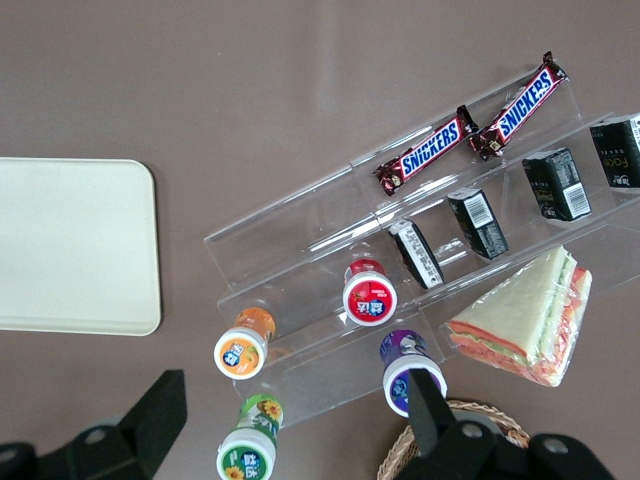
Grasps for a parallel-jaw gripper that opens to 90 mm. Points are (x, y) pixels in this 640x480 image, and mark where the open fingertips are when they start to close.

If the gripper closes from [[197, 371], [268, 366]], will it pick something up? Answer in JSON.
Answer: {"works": false, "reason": "slips"}

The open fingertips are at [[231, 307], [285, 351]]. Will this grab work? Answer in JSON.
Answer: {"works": true}

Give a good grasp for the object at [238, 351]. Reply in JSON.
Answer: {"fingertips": [[217, 327], [274, 360]]}

